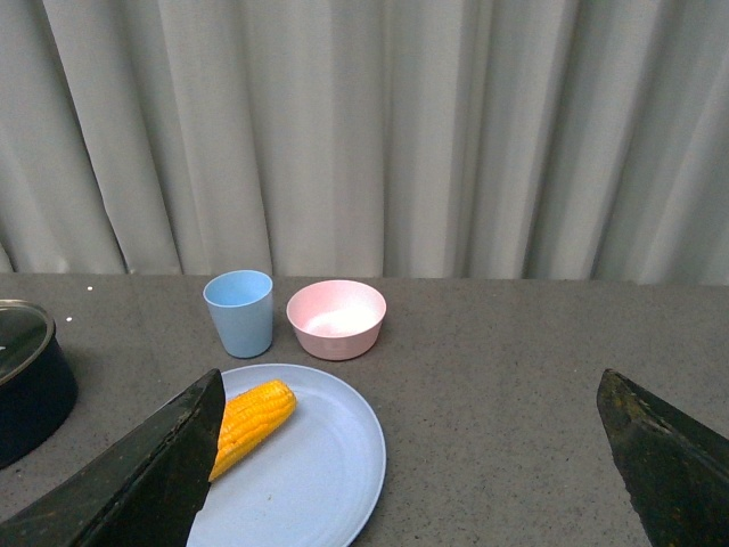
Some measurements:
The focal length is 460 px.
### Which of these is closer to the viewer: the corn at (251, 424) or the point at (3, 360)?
Pretty sure it's the corn at (251, 424).

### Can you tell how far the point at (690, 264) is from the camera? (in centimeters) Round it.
The depth is 68cm.

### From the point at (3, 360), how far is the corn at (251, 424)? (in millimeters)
Estimated: 296mm.

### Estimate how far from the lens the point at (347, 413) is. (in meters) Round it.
The point at (347, 413) sits about 0.44m away.

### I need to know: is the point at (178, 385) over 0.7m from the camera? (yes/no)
no

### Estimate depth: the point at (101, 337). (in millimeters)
It's about 573mm away.

